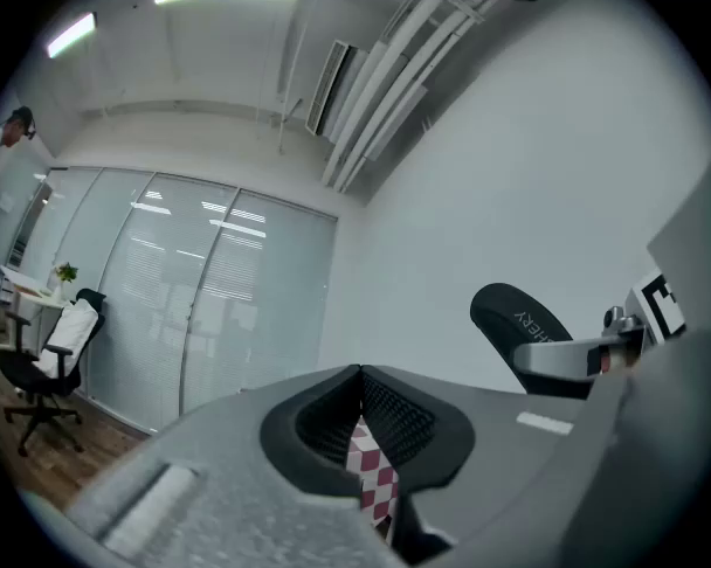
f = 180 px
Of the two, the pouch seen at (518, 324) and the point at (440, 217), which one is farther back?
the point at (440, 217)

